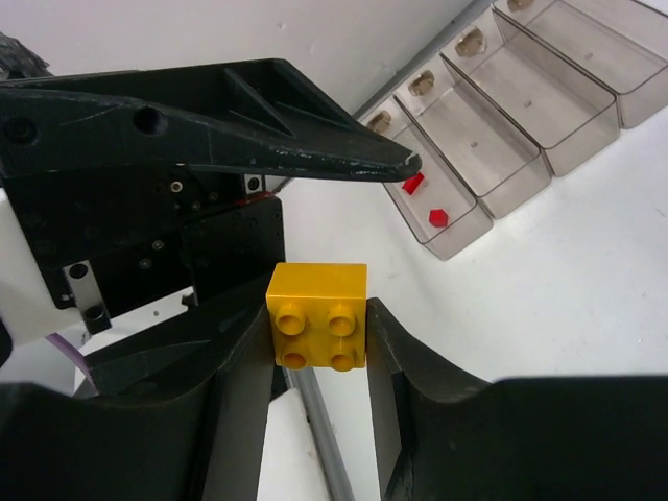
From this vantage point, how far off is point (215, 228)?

18.0 centimetres

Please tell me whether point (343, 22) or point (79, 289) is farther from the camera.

point (343, 22)

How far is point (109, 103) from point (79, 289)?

7.9 centimetres

